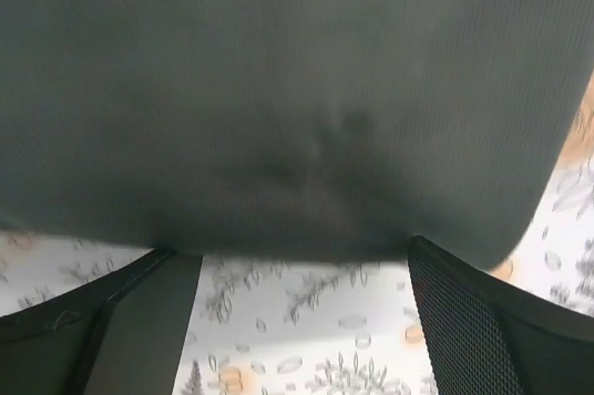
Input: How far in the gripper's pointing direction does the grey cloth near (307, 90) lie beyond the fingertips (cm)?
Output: about 2.3cm
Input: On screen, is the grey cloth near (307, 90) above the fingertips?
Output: yes
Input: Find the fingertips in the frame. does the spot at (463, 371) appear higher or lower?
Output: lower
